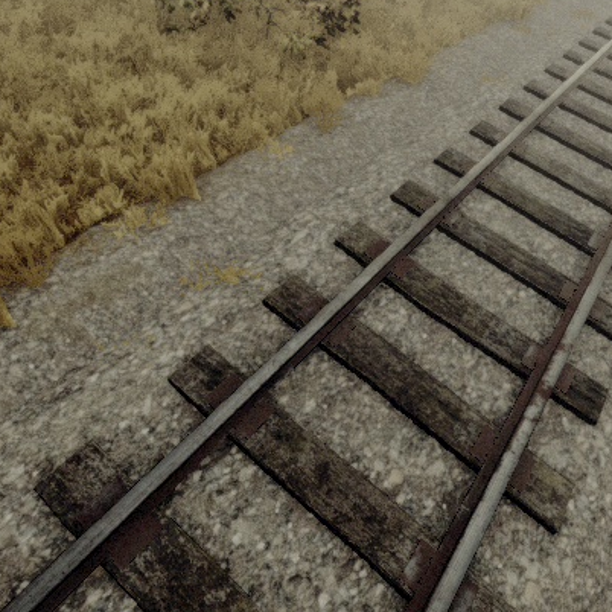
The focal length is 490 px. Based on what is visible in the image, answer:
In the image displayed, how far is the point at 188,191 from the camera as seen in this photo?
468cm

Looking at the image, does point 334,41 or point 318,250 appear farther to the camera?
point 334,41

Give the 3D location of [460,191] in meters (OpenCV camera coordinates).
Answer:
(1.55, -1.18, 5.11)

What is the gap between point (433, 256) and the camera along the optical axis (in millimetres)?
4745

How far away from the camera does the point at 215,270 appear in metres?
3.93

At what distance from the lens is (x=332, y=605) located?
2.71 metres

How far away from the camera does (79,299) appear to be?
3619 mm

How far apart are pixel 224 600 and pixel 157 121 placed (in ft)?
16.1

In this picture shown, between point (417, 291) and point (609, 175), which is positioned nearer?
point (417, 291)

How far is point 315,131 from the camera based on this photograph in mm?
5965

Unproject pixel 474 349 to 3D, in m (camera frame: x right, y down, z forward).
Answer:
(1.36, 0.35, 4.15)

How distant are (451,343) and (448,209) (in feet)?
5.47

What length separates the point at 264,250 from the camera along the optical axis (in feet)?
14.2

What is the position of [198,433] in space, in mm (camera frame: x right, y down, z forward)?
(-645, 749, 2847)

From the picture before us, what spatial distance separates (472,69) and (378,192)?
174 inches

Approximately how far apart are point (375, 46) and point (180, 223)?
5.61m

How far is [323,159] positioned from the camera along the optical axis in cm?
555

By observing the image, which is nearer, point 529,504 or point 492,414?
point 529,504

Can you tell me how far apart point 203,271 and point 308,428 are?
1634mm

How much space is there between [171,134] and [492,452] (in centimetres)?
461

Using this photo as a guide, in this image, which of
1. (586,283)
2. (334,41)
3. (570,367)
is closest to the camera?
(570,367)

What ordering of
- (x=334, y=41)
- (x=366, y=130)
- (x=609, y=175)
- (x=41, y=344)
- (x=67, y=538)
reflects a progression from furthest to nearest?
(x=334, y=41), (x=609, y=175), (x=366, y=130), (x=41, y=344), (x=67, y=538)

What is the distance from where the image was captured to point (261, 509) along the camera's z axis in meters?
2.91
